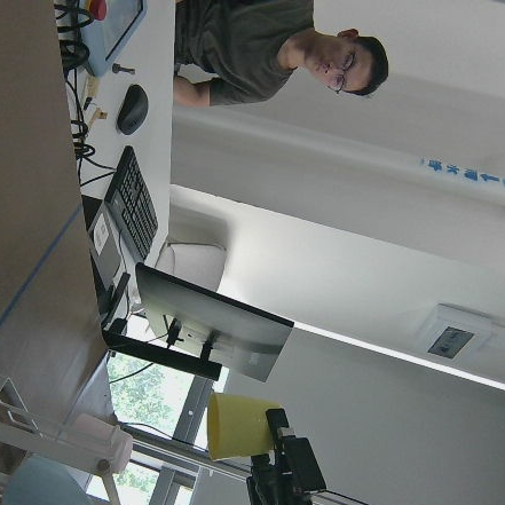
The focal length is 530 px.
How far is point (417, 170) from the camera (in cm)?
230.9
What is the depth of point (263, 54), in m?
1.78
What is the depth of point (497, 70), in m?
2.26
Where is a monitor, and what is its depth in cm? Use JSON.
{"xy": [205, 323], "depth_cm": 111.0}
